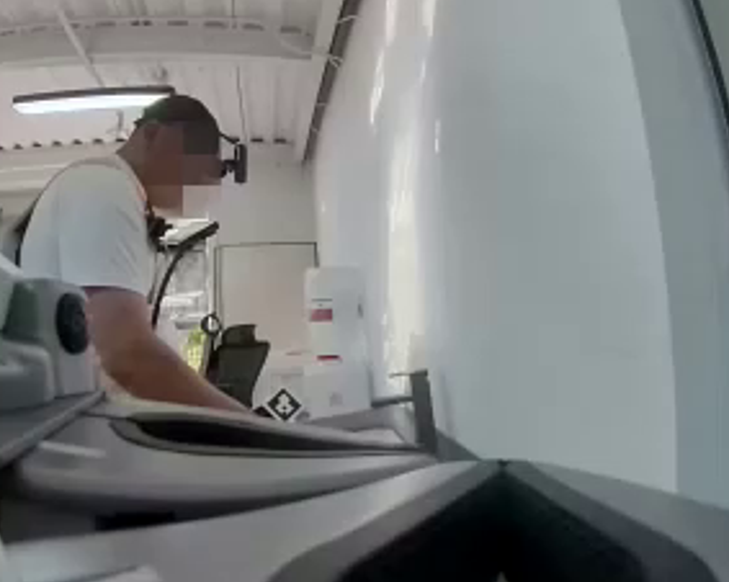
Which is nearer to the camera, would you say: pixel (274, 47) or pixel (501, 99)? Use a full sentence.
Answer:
Of pixel (274, 47) and pixel (501, 99), the lower depth value goes to pixel (501, 99).
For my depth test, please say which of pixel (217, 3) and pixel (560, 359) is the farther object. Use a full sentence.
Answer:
In terms of distance to the camera, between pixel (217, 3) and pixel (560, 359) the larger belongs to pixel (217, 3).
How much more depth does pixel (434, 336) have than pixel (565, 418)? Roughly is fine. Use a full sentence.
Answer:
The front-to-back separation from pixel (565, 418) back to pixel (434, 336) is 51cm.
